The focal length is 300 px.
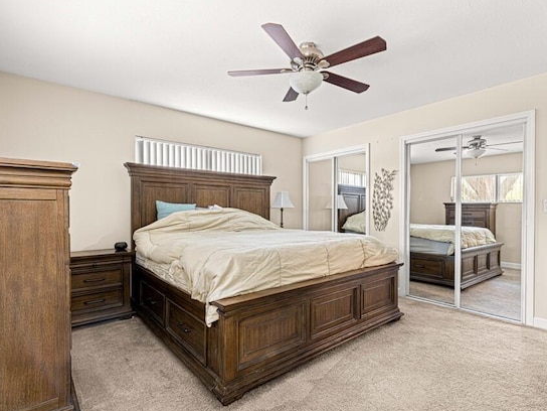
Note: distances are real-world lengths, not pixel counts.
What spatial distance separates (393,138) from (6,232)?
14.5 feet

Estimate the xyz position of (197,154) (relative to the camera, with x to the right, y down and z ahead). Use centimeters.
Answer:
(-115, -77, 460)

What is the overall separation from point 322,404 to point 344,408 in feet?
0.45

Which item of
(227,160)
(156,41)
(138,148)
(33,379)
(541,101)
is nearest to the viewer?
(33,379)

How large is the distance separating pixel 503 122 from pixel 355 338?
2928 millimetres

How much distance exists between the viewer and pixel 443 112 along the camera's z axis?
3874 mm

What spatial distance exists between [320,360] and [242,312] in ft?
2.96

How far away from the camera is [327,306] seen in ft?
8.45

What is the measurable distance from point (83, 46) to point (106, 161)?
1.49 m

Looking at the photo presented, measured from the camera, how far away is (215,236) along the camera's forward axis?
10.8ft

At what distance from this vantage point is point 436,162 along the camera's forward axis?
4.10 meters

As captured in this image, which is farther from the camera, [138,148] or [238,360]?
[138,148]

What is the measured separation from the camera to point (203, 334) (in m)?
2.15

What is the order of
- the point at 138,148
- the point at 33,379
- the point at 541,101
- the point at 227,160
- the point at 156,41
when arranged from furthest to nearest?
the point at 227,160 → the point at 138,148 → the point at 541,101 → the point at 156,41 → the point at 33,379

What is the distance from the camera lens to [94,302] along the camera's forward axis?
328 centimetres

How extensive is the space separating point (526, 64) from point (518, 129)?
28.6 inches

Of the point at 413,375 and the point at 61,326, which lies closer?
the point at 61,326

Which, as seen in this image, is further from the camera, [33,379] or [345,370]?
[345,370]

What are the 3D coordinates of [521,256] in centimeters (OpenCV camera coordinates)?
(272, 56, 322)

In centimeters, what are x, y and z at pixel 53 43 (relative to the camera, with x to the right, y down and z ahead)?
(-188, -139, 264)

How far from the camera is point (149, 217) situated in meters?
3.98

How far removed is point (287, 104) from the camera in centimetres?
403

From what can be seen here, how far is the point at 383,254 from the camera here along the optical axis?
10.3ft
